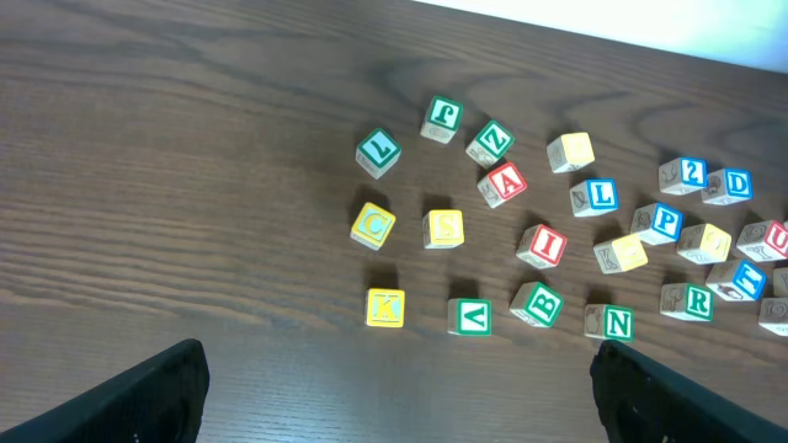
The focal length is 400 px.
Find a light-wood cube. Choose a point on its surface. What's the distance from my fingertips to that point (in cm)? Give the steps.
Where the fingertips would meet: at (392, 363), depth ~ 9.5 cm
Light-wood cube: at (619, 252), depth ~ 37.4 cm
Forward = object depth - fingertip depth = 37.4 - 9.5 = 27.9 cm
Right of the fingertips ~ 21.1 cm
Down from the fingertips ~ -0.5 cm
Straight-line distance = sqrt(forward**2 + right**2 + down**2) = sqrt(27.9**2 + 21.1**2 + (-0.5)**2) = 35.0 cm
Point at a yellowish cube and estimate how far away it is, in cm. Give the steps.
Location: (384, 299)
Edge pixels: (366, 307), (404, 307)
Size in the image = 404 - 366 = 38 px
Actual size ~ 3.2 cm
Depth = focal length * actual size / size in the image = 400 * 3.2 / 38 = 33.7 cm
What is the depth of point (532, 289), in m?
0.35
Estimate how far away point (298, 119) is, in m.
0.39
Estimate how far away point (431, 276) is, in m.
0.37
